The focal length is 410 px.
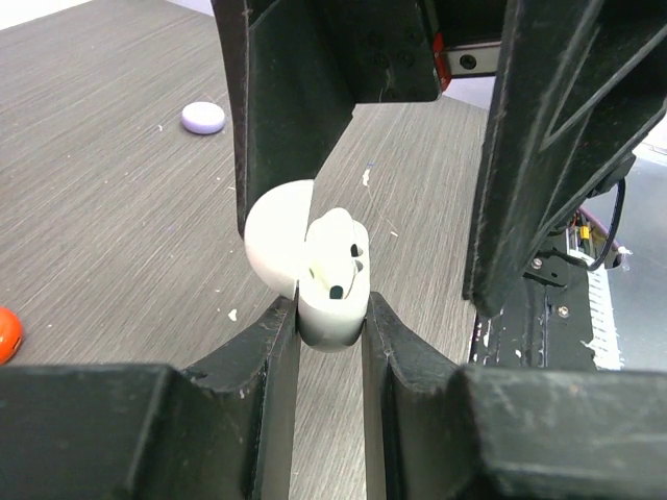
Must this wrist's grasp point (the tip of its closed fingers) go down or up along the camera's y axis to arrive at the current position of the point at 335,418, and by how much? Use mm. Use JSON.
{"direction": "down", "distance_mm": 101}

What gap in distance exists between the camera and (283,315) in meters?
0.12

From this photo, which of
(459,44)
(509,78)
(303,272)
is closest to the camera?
(509,78)

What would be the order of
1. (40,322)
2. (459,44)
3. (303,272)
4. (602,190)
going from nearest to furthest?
(303,272) < (459,44) < (40,322) < (602,190)

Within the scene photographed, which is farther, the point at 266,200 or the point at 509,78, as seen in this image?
the point at 266,200

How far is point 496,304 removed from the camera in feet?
0.29

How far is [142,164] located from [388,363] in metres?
0.42

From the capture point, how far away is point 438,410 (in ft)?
0.14

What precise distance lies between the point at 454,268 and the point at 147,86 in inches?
17.53

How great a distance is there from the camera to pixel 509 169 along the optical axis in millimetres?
79

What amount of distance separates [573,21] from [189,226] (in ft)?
1.17

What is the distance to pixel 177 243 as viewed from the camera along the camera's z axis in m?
0.36

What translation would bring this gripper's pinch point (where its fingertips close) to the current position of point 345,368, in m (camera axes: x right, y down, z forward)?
(0.011, 0.073, 0.164)

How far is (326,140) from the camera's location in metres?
0.15

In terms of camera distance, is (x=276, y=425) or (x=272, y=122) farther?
(x=272, y=122)

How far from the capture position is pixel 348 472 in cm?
26.4

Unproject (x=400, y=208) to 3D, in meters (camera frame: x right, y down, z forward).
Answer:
(0.074, -0.047, 0.449)

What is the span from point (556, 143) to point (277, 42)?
87mm

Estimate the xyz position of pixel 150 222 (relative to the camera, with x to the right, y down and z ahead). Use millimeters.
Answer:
(-169, -27, 376)

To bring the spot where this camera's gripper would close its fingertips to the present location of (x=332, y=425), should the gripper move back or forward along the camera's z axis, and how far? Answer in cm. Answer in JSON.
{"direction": "forward", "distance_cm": 13.3}

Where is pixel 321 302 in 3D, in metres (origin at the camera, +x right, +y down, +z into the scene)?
(-0.003, 0.014, 0.110)

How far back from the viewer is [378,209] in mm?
442

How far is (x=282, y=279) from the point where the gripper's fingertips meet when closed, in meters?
0.04

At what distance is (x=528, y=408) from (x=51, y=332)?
343mm

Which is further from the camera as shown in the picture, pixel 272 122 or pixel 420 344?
pixel 272 122

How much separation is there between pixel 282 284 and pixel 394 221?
0.34 m

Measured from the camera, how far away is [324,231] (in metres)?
0.13
